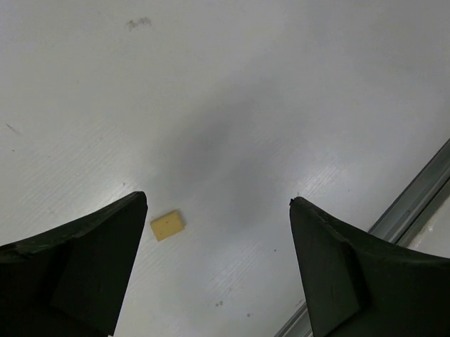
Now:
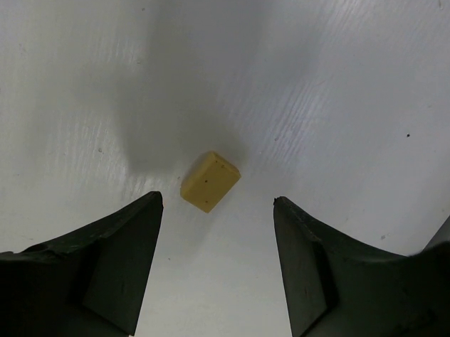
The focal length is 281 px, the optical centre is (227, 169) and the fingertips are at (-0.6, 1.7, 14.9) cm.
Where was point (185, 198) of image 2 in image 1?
[151, 227]
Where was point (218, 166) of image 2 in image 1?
[176, 217]
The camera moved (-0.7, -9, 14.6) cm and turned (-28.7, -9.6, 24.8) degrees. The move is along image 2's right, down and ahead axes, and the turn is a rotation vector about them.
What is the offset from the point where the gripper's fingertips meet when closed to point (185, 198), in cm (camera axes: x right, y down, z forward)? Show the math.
Same point in image 1: (151, 227)
Lens distortion: small
Corrected for the turn = (151, 227) rotated by (28.7, 9.6, -24.8) degrees = (199, 104)
Disparity in y = 104 - 198 = -94 px
Pixels from centre = 104 - 169 = -65 px
Depth = (focal length · move down - pixels from centre · move ahead) / disparity = (281 · (-9) - (-65) · 14.6) / (-94) = (-2529 - (-949)) / (-94) = -1580 / (-94) = 16.8 cm
Right of the camera = (x - centre x) · depth / focal length = (185 - 227) · 16.8 / 281 = -2.5 cm
Down from the camera = (y - centre y) · depth / focal length = (198 - 169) · 16.8 / 281 = 1.7 cm
Offset = (right, down, depth) - fingertips = (-2.5, 1.7, 16.8) - (-0.6, 1.7, 14.9) = (-1.9, 0.0, 1.9) cm
Between the fingers? maybe
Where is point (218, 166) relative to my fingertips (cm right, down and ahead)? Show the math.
Same point in image 1: (176, 217)
Lens distortion: small
Corrected for the turn = (176, 217) rotated by (28.7, 9.6, -24.8) degrees = (216, 84)
Disparity in y = 84 - 166 = -82 px
Pixels from centre = 84 - 169 = -85 px
Depth = (focal length · move down - pixels from centre · move ahead) / disparity = (281 · (-9) - (-85) · 14.6) / (-82) = (-2529 - (-1241)) / (-82) = -1288 / (-82) = 15.7 cm
Right of the camera = (x - centre x) · depth / focal length = (218 - 227) · 15.7 / 281 = -0.5 cm
Down from the camera = (y - centre y) · depth / focal length = (166 - 169) · 15.7 / 281 = -0.2 cm
Offset = (right, down, depth) - fingertips = (-0.5, -0.2, 15.7) - (-0.6, 1.7, 14.9) = (0.1, -1.9, 0.8) cm
Between the fingers? no
